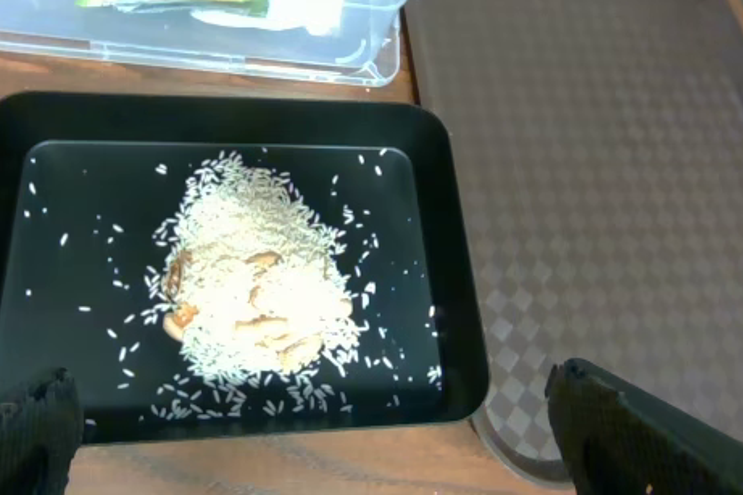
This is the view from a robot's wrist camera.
Is the brown tray near (645, 210) within a radius of 0.7 meters around the gripper fingertips? Write 1 for yes and 0 for no.
1
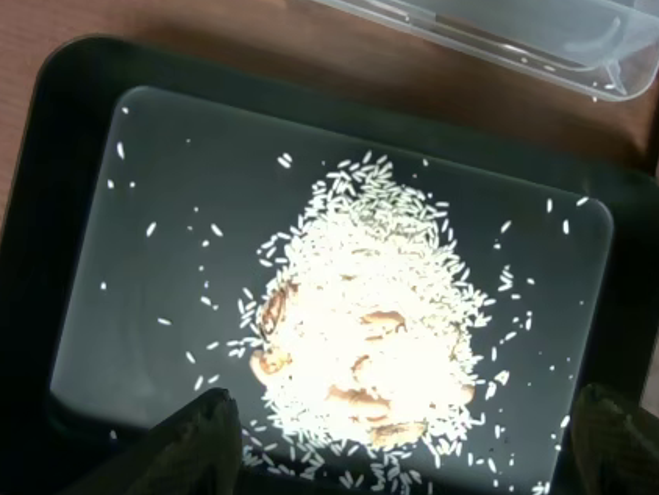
Is the black tray near (125, 92) within a radius of 0.1 meters around the gripper fingertips? Write 1 for yes and 0 for no.
0
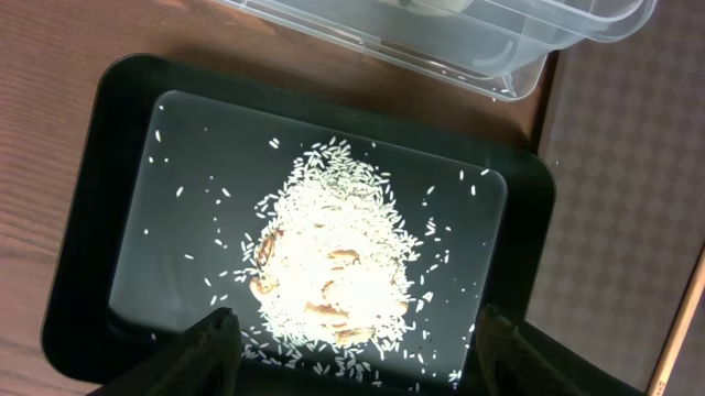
Is the black tray near (99, 328) within a radius of 0.34 meters around the gripper fingertips? Write 1 for yes and 0 for no.
1
